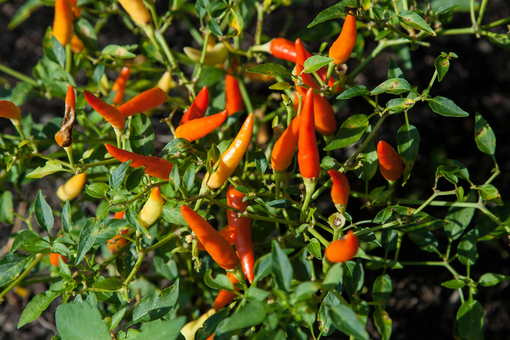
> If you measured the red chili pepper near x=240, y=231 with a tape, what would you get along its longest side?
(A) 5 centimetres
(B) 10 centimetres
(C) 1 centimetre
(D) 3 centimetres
(A)
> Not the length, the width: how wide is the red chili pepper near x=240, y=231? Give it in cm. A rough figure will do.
1 centimetre
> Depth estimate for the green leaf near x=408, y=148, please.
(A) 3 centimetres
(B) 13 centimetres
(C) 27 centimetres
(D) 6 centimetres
(C)
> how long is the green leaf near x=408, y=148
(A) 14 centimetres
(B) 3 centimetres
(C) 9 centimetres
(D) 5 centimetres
(B)
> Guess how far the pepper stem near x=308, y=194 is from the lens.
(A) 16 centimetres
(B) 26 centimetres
(B)
